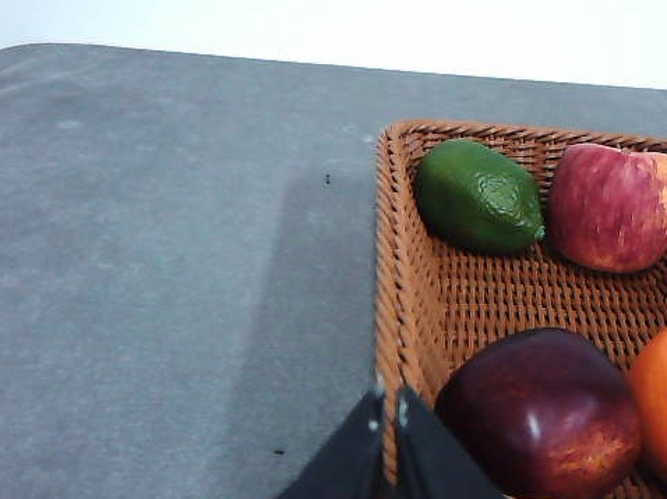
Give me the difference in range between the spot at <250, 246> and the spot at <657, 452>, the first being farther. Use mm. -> It's 176 mm farther away.
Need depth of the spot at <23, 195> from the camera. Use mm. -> Maybe 428 mm.
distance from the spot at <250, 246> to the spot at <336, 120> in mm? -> Somewhere around 220 mm.
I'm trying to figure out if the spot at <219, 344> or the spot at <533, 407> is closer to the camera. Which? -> The spot at <533, 407>.
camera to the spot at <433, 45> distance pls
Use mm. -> About 693 mm from the camera.
